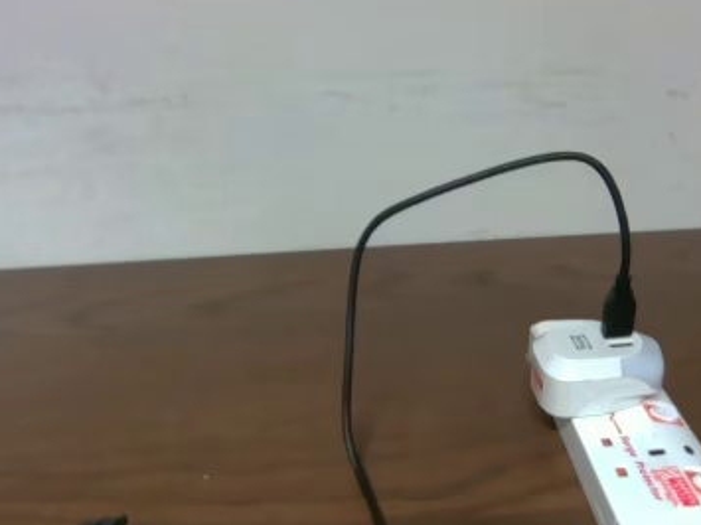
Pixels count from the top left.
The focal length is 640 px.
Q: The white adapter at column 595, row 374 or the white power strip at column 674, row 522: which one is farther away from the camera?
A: The white adapter.
